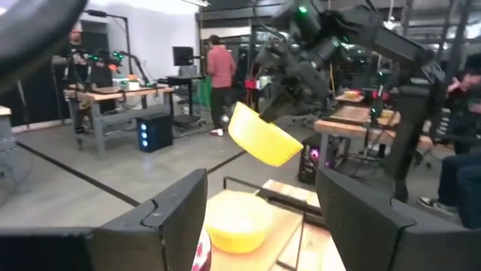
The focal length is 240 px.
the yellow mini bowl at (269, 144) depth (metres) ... 0.351
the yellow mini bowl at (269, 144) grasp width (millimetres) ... 52
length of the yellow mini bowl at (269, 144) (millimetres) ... 107
